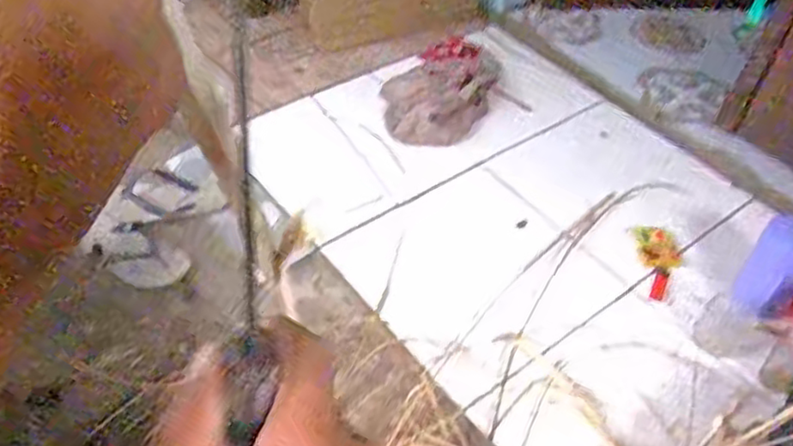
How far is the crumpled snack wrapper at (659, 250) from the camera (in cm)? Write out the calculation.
Edges: (629, 230), (682, 263)
Physical size: about 11.6 cm
Apparent size = sqrt((682 - 629)^2 + (263 - 230)^2) = 62 px
Focal length: about 680 px
Distance from the camera = focal length * physical size / apparent size = 680 * 11.6 / 62 = 127.2 cm
